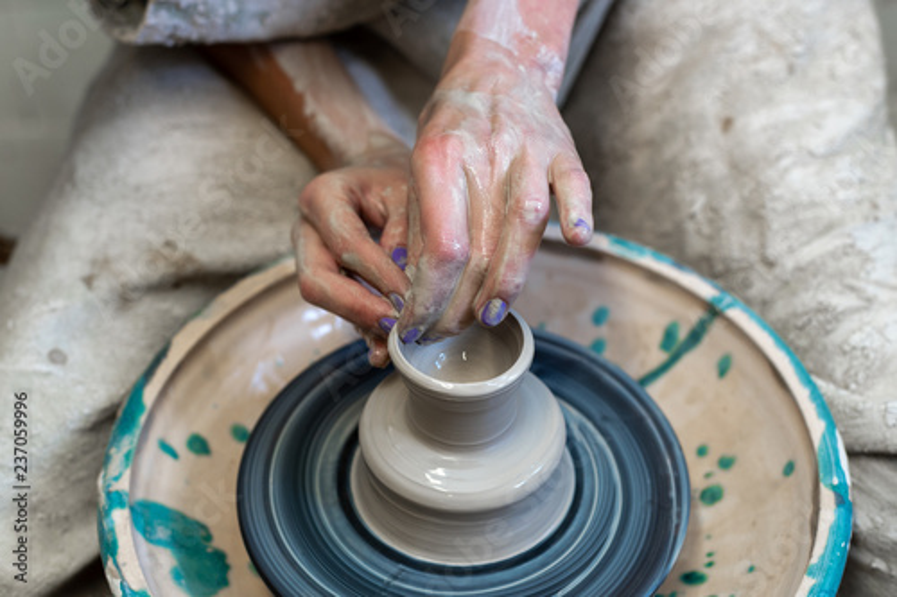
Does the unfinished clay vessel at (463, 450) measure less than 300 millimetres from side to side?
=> yes
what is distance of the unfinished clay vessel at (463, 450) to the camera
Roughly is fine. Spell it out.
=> six hundred sixty-one millimetres
